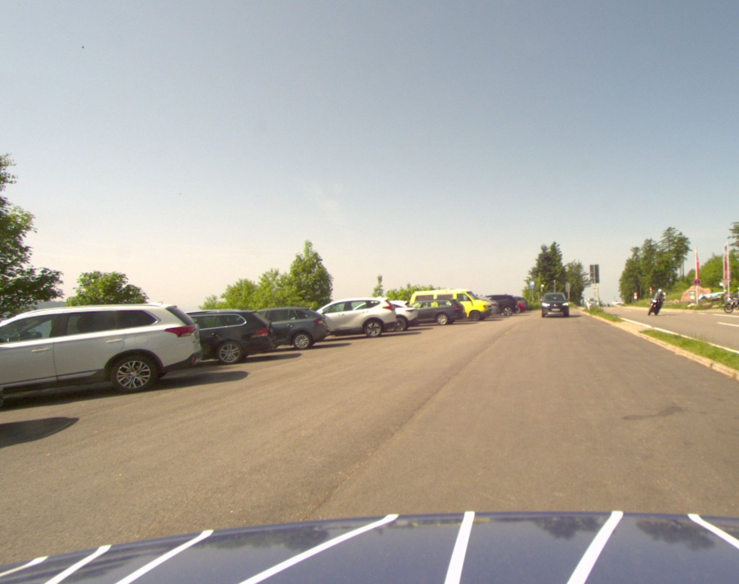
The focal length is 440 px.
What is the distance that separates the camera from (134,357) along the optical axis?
9.27m

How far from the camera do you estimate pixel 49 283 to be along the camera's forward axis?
59.6 feet

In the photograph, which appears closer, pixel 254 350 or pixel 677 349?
pixel 677 349

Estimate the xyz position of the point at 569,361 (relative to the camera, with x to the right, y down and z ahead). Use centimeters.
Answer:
(473, 164, 945)

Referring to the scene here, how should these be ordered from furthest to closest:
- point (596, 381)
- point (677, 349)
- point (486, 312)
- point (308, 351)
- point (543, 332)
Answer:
point (486, 312) → point (543, 332) → point (308, 351) → point (677, 349) → point (596, 381)

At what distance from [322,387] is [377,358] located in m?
3.71

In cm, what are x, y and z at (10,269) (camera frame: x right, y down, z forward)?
(-1139, -74, 1774)

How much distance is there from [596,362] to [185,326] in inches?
348

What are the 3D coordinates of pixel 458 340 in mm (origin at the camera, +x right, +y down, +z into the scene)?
(3356, 1757, 15443)

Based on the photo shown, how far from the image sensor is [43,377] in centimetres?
899

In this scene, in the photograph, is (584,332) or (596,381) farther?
(584,332)

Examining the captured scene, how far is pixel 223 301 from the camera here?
2822 cm

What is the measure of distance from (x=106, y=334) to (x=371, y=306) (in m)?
10.3

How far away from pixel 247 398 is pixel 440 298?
20550 millimetres

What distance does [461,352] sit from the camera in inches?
478

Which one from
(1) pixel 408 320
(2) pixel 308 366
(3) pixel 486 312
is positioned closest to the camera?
(2) pixel 308 366

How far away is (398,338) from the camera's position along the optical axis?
1801cm

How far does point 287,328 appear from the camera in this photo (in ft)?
49.7

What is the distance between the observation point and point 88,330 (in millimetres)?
9212

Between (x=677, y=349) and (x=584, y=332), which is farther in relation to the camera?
(x=584, y=332)

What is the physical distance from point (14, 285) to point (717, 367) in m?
22.2

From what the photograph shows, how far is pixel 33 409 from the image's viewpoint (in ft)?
31.5

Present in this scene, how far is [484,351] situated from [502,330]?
7.20m
